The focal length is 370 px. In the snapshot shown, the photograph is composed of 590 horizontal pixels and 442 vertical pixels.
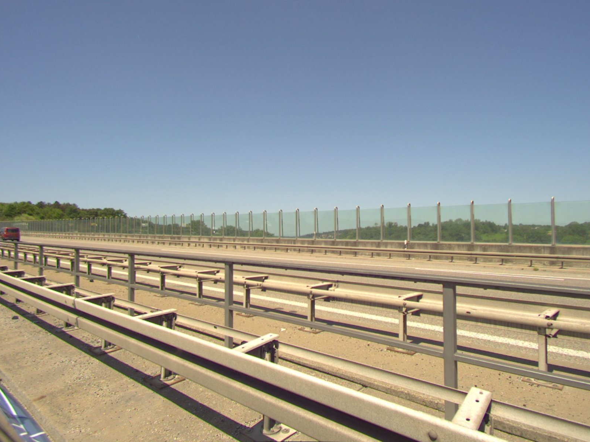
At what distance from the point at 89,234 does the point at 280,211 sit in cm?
4446

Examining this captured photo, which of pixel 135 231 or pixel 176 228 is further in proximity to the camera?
pixel 135 231

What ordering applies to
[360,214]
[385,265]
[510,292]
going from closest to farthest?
[510,292] < [385,265] < [360,214]

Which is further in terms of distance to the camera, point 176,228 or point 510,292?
point 176,228

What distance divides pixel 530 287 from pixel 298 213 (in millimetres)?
20955

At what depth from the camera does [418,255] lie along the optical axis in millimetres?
22547

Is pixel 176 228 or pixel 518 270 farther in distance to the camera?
pixel 176 228

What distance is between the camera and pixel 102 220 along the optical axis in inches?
2329

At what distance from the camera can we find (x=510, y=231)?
801 inches

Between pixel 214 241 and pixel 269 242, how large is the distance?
8358 mm

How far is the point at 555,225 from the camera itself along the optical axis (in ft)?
62.0

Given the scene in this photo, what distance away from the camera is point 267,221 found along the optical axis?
33.7 metres

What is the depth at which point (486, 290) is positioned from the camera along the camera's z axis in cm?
1055

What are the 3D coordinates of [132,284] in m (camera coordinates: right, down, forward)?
(-4.30, 1.64, 9.80)

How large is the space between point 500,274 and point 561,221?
19.4ft

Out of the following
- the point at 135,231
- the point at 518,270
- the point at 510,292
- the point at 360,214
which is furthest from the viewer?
the point at 135,231

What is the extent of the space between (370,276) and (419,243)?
11054 mm

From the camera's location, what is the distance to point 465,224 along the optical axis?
21.9 metres

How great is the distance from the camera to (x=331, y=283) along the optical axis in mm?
11445

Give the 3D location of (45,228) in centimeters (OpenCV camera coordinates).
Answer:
(-5312, 154, 7897)

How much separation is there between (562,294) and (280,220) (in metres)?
24.1

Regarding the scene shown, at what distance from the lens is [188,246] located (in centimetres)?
4169

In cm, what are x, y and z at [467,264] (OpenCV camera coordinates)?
(974, 240, 2067)
